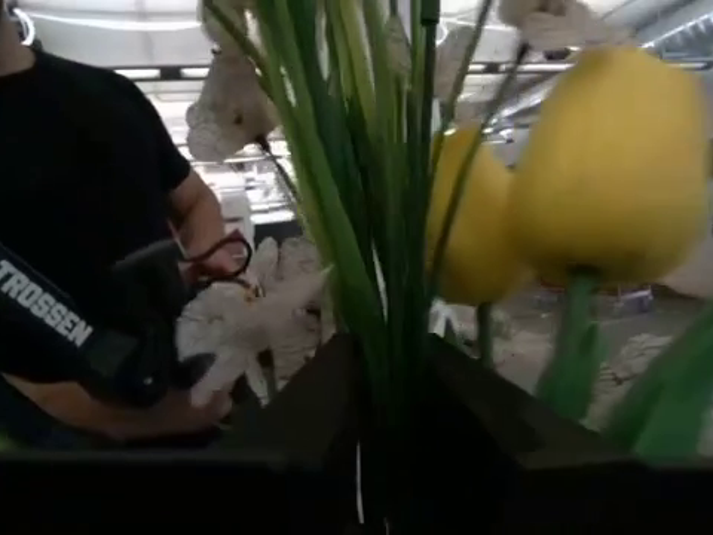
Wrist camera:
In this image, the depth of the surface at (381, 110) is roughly 9.7 centimetres.
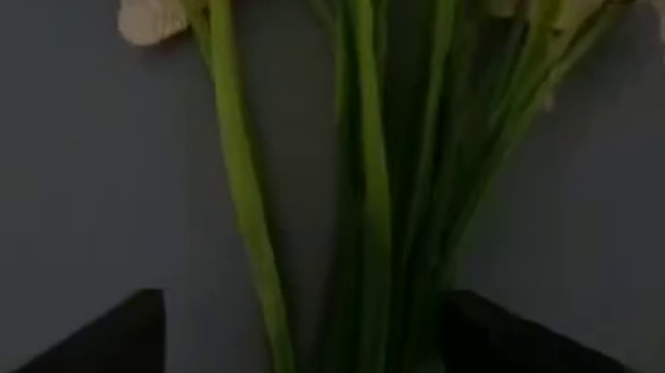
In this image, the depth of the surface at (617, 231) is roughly 12.4 centimetres.
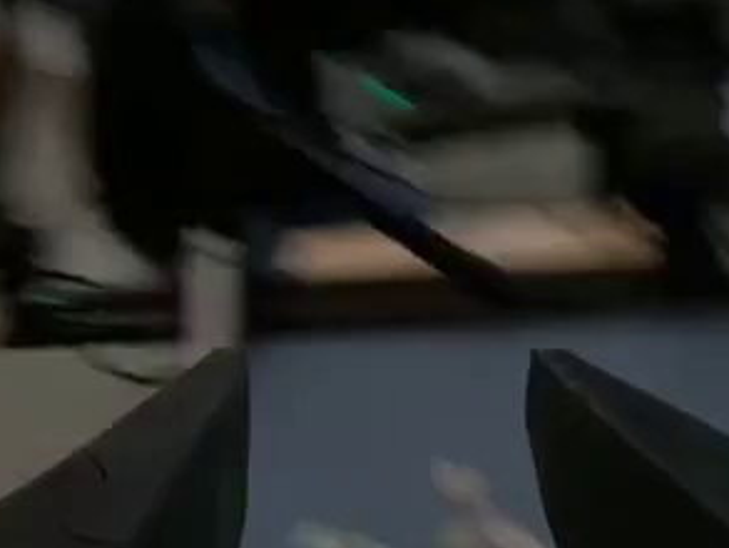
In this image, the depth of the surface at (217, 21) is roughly 59.4 centimetres.
